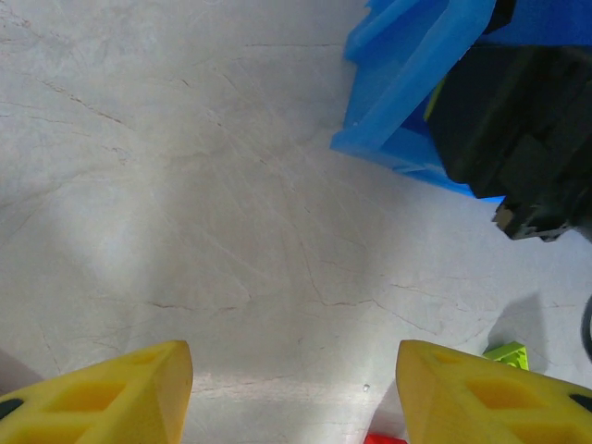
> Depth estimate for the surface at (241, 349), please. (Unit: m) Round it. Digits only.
0.22
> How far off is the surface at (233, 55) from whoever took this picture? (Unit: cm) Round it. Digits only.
20
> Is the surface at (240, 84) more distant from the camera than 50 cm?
Nope.
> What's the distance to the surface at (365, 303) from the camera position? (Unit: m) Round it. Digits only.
0.24
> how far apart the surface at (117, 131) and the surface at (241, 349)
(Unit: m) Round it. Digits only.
0.14
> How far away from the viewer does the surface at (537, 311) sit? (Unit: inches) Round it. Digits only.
11
